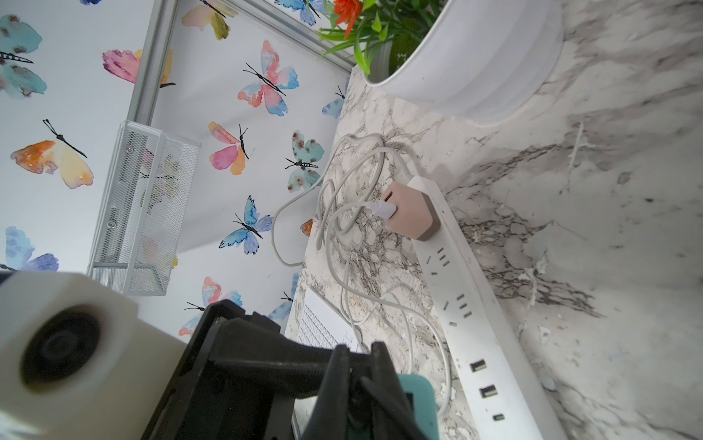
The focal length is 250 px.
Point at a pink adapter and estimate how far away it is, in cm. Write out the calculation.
Pixel: (409, 209)
Edges: (401, 234), (419, 190)
Size in pixels = sqrt((419 - 401)^2 + (234 - 190)^2) = 48 px
True size ≈ 4.3 cm
Depth = focal length * true size / size in pixels = 250 * 4.3 / 48 = 22.4 cm
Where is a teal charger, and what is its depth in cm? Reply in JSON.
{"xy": [420, 400], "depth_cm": 8.3}
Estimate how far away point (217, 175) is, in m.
0.586
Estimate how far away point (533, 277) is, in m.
0.173
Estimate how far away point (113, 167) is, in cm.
45.5
